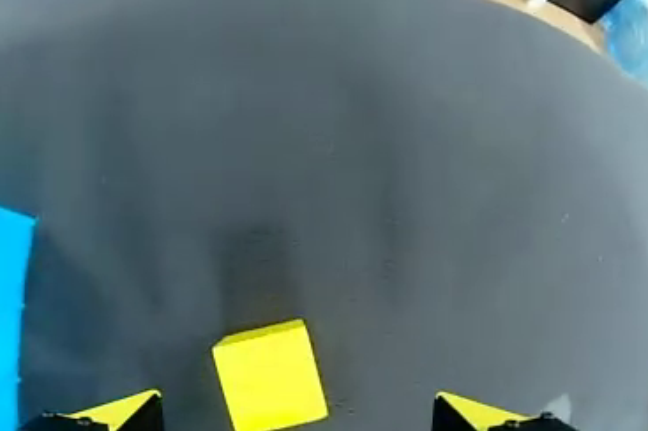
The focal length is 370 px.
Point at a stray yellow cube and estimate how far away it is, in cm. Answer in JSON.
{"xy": [265, 364], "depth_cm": 10.8}
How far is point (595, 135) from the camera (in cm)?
15.5
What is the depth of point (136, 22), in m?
0.146
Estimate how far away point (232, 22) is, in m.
0.147
